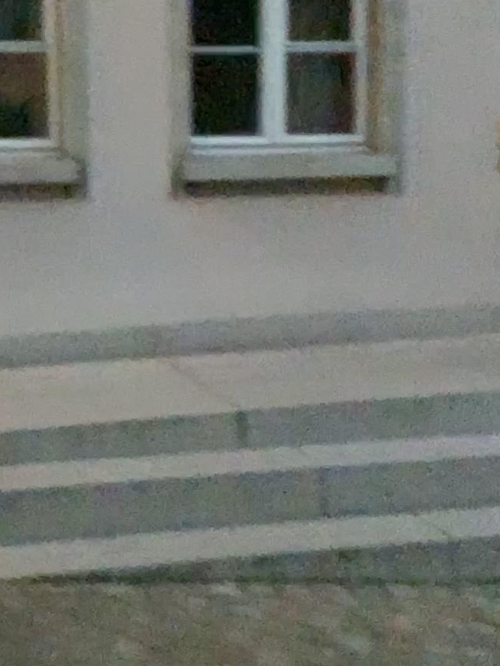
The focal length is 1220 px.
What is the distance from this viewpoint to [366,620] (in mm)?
3445

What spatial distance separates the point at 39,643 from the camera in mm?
3054

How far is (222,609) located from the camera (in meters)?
3.41

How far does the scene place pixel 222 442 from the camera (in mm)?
4223

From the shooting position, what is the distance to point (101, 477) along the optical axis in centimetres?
389

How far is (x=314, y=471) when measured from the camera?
4.19m
